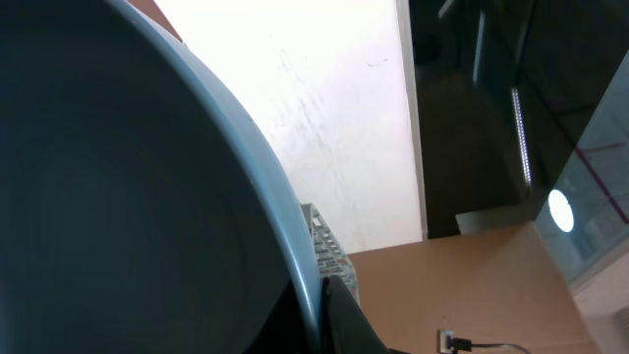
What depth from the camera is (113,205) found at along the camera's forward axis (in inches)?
5.19

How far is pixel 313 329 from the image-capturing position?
0.065 meters

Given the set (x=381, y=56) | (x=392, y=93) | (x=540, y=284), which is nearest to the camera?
(x=381, y=56)

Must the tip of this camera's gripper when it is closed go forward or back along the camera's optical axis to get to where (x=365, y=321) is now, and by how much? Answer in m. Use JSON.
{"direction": "back", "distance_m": 0.030}

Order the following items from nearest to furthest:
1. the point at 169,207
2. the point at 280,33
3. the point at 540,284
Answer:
the point at 169,207
the point at 280,33
the point at 540,284

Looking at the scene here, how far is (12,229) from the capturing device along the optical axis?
13.8 cm

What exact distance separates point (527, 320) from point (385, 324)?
1.520ft

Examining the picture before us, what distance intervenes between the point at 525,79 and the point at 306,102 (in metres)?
0.506

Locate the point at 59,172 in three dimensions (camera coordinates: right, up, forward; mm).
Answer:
(-107, 2, 132)

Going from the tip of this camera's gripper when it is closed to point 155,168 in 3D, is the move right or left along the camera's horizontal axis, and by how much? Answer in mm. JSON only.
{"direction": "left", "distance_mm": 61}

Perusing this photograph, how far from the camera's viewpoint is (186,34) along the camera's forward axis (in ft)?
1.722

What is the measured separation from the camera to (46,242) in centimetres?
14.0

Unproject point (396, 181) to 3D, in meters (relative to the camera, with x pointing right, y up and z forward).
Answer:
(0.231, -0.011, 0.926)

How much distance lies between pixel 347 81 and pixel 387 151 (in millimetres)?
255

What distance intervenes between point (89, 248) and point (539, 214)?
149.0 cm

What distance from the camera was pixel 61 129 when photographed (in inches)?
4.88

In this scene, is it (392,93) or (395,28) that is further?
(392,93)

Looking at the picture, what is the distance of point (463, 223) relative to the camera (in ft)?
4.052

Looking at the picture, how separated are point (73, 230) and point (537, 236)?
1409 mm

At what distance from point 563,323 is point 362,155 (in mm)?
880

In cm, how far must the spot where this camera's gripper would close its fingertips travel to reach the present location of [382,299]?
121.4

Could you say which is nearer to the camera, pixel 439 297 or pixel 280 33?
pixel 280 33

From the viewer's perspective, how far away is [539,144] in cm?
90.8

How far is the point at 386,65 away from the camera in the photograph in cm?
60.3

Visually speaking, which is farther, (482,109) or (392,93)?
(482,109)

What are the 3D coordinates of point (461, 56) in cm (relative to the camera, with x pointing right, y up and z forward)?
(29.7, 24.9, 65.2)

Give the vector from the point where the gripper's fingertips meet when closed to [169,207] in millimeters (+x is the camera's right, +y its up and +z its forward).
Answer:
(-57, 22, 31)
